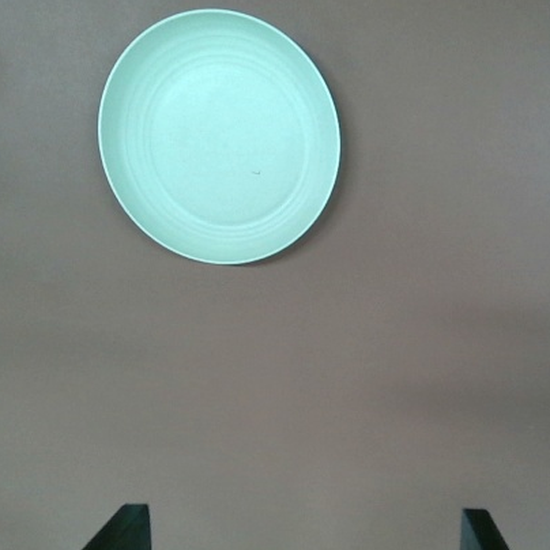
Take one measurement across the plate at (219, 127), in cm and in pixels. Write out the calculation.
Actual size ≈ 22.4 cm
Opposite edges: (98, 136), (339, 136)
Size in the image = 339 − 98 = 241 px
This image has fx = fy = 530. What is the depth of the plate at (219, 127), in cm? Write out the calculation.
Depth = focal length × actual size ÷ size in the image = 530 × 22.4 ÷ 241 = 49.3 cm
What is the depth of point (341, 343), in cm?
56.5
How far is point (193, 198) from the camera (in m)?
0.52
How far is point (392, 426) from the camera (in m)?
0.59
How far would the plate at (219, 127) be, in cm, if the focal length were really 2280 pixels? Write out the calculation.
Depth = focal length × actual size ÷ size in the image = 2280 × 22.4 ÷ 241 = 211.9 cm
